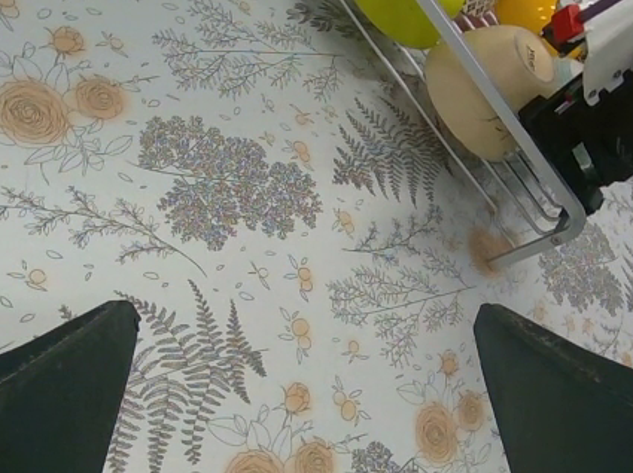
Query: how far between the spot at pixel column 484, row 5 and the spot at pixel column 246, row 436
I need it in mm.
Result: Roughly 425 millimetres
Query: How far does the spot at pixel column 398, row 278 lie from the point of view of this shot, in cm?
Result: Roughly 43.2 centimetres
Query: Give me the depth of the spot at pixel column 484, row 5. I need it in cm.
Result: Roughly 52.8 centimetres
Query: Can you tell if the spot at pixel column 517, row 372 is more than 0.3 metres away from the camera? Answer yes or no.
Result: No
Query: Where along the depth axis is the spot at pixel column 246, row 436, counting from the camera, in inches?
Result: Roughly 12.6 inches
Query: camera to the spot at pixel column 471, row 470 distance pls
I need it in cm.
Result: Roughly 40.9 centimetres
